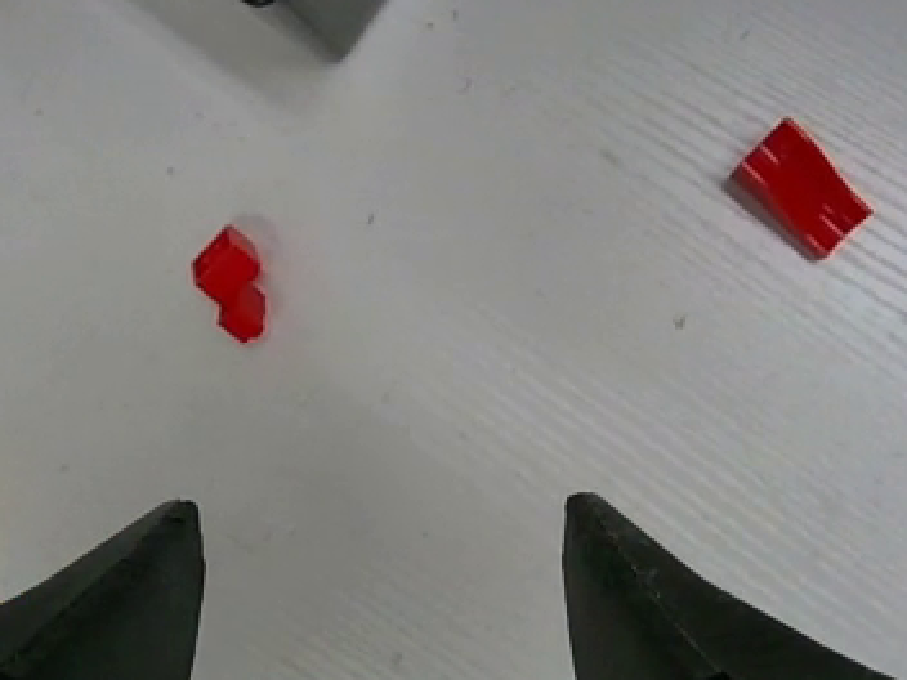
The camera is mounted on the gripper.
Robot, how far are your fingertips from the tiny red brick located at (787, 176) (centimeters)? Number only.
15.9
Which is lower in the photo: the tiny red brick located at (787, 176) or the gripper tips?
the gripper tips
